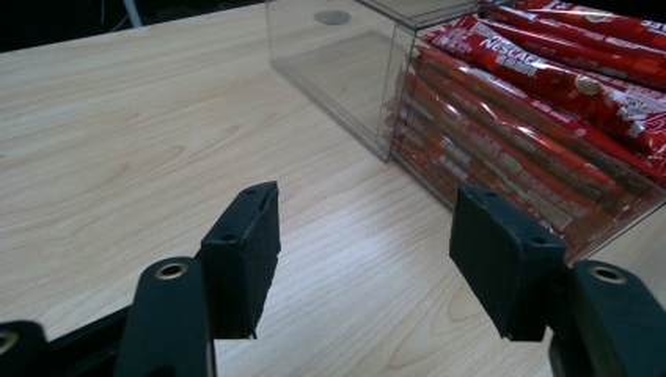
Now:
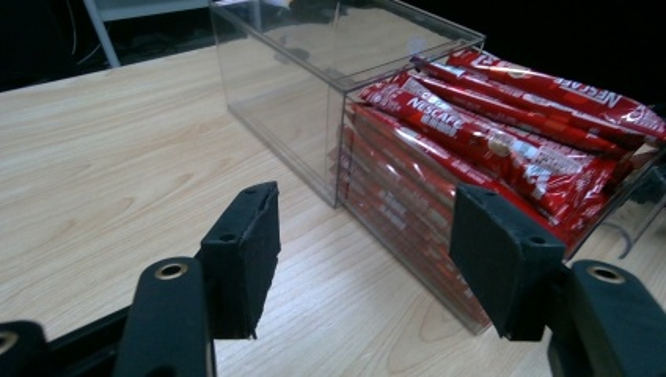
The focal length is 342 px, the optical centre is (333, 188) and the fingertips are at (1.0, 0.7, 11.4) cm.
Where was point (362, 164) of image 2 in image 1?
[424, 111]
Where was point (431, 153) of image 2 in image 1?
[508, 92]
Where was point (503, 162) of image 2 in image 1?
[590, 101]
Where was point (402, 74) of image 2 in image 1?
[469, 18]
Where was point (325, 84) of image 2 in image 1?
[392, 24]
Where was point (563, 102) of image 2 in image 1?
[652, 46]
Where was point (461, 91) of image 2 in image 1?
[534, 35]
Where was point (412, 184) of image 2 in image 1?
[483, 128]
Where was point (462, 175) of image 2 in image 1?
[545, 114]
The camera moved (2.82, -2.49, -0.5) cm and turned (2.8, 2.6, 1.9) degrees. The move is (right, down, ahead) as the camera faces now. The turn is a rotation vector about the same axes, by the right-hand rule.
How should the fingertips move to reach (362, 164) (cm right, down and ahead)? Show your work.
Match in image 1: (424, 111)
Lens distortion: small
Without the rotation = (424, 111) rotated by (-2.8, -2.6, -1.9) degrees = (404, 126)
Parallax in x = 404 − 362 = 42 px
Pixels from centre = 404 − 333 = 71 px
Depth = (focal length × move right − pixels from centre × move ahead) / parallax = (342 × 2.82 − 71 × (-0.5)) / 42 = (964.44 − (-35.5)) / 42 = 999.94 / 42 = 23.8 cm
Right of the camera = (x − centre x) × depth / focal length = (362 − 333) × 23.8 / 342 = 2.0 cm
Down from the camera = (y − centre y) × depth / focal length = (164 − 188) × 23.8 / 342 = -1.7 cm
Offset = (right, down, depth) − fingertips = (2.0, -1.7, 23.8) − (1.0, 0.7, 11.4) = (1.0, -2.4, 12.4) cm
Between the fingers? no
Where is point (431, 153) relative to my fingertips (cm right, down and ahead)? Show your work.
Match in image 1: (508, 92)
Lens distortion: small
Without the rotation = (508, 92) rotated by (-2.8, -2.6, -1.9) degrees = (484, 106)
Parallax in x = 484 − 431 = 53 px
Pixels from centre = 484 − 333 = 151 px
Depth = (focal length × move right − pixels from centre × move ahead) / parallax = (342 × 2.82 − 151 × (-0.5)) / 53 = (964.44 − (-75.5)) / 53 = 1039.94 / 53 = 19.6 cm
Right of the camera = (x − centre x) × depth / focal length = (431 − 333) × 19.6 / 342 = 5.6 cm
Down from the camera = (y − centre y) × depth / focal length = (153 − 188) × 19.6 / 342 = -2.0 cm
Offset = (right, down, depth) − fingertips = (5.6, -2.0, 19.6) − (1.0, 0.7, 11.4) = (4.6, -2.7, 8.2) cm
Between the fingers? no
